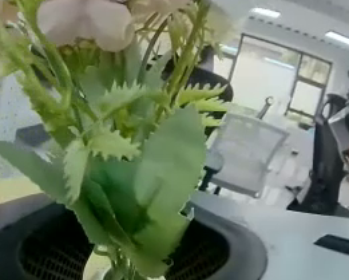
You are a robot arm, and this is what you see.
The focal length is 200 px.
- the point at (246, 70) depth: 5.22 metres
- the point at (259, 176) depth: 1.47 metres
- the point at (297, 47) depth: 4.75 metres
- the point at (238, 146) depth: 1.43 metres
- the point at (253, 142) depth: 1.40 metres
- the point at (252, 101) depth: 5.43 metres
- the point at (225, 71) depth: 5.29 metres
- 3D dist the point at (225, 71) to the point at (253, 142): 4.36 metres
